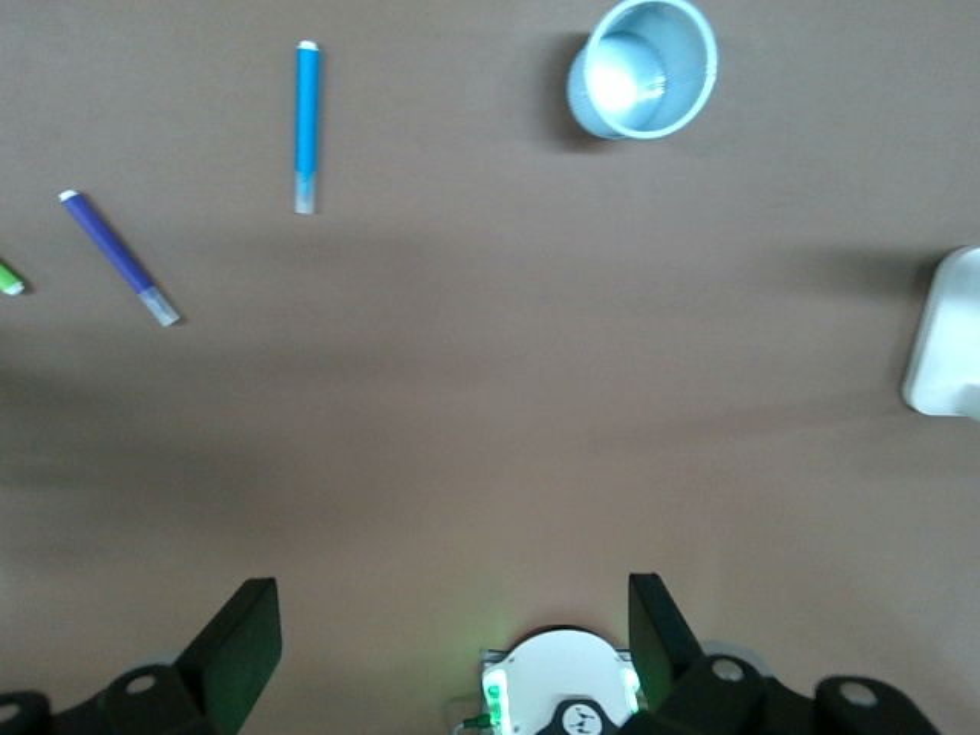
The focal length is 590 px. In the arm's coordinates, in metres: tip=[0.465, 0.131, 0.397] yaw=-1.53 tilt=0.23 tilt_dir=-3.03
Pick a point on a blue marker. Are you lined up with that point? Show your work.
Blue marker: at (308, 52)
Going straight down, the gripper lands at: (469, 285)
Gap right in the image ≈ -0.121 m
Gap up in the image ≈ 0.189 m
Image right, in the arm's axes = (cos(yaw), sin(yaw)) = (cos(-1.53), sin(-1.53)) = (0.041, -0.999)
Image up, in the arm's axes = (-sin(yaw), cos(yaw)) = (0.999, 0.041)
Move = gap right × image right + gap up × image up = -0.121 × (0.041, -0.999) + 0.189 × (0.999, 0.041) = (0.184, 0.129) m
Goal = tip + move = (0.465, 0.131) + (0.184, 0.129) = (0.649, 0.260) m
Distance to move = √(0.184² + 0.129²) = 0.225 m
Lined up (within 0.02 m)? 0.225 ≥ 0.02, so no
